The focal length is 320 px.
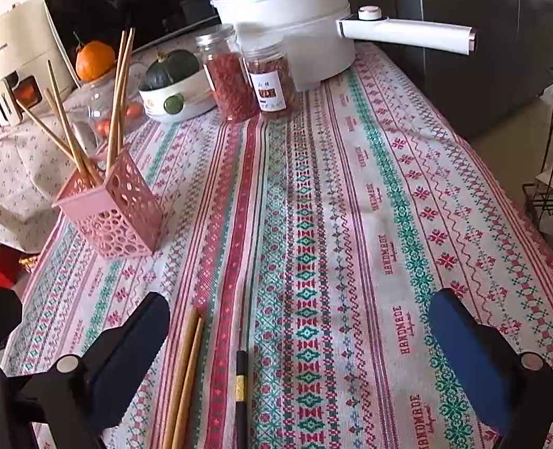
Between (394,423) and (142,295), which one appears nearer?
(394,423)

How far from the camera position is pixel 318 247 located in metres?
0.296

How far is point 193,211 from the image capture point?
37.8 centimetres

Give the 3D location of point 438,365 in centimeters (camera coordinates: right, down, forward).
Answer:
(10.8, 9.9, 18.8)

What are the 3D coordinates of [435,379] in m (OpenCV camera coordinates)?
(0.104, 0.107, 0.181)

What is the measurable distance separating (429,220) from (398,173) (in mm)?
76

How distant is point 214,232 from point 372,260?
0.551 feet

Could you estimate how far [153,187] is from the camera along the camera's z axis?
435 millimetres

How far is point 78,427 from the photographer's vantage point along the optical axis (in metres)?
0.049

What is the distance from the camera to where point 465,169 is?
30.4 centimetres

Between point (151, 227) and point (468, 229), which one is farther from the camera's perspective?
point (151, 227)

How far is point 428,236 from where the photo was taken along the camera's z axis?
0.269 m

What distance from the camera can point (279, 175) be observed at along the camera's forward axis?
1.261ft

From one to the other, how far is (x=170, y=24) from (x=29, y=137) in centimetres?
43.3

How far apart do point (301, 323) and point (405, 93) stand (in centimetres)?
38.2

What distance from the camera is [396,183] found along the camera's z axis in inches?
12.60

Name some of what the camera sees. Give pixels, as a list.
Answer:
- gold band [241, 389]

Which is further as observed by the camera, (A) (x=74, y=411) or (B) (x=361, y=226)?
(B) (x=361, y=226)
